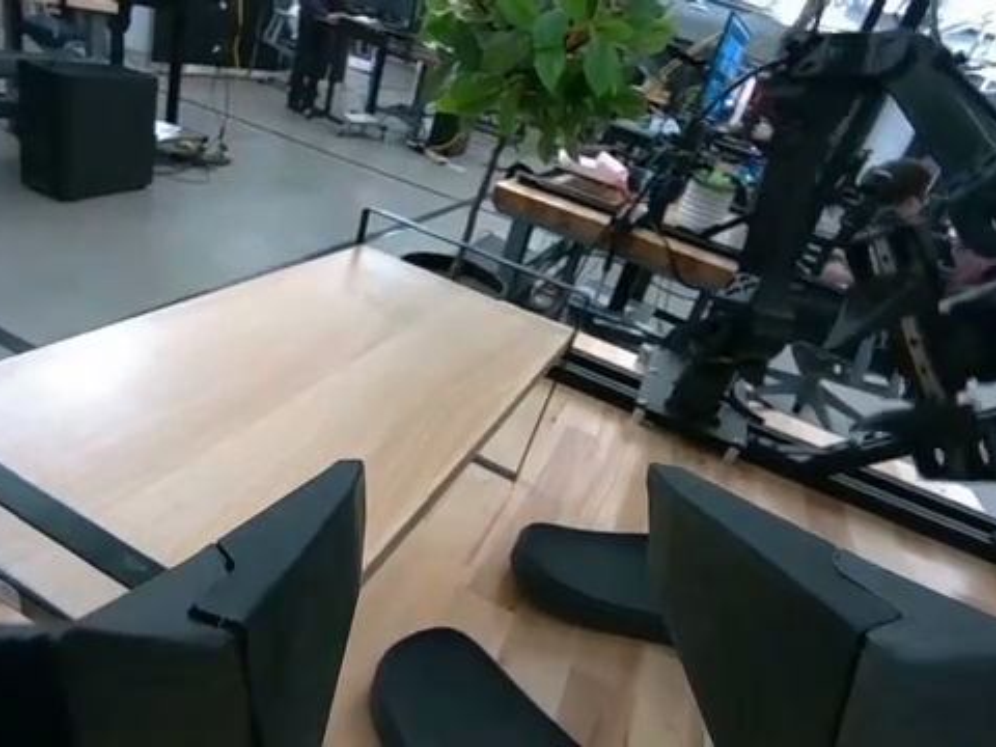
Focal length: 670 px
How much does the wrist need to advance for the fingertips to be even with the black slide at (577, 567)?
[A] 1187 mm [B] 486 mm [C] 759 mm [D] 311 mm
D
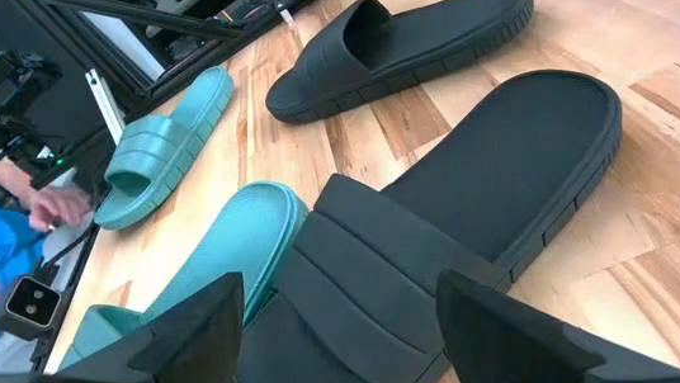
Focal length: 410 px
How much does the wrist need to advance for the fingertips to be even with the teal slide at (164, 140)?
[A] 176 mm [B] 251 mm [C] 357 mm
C
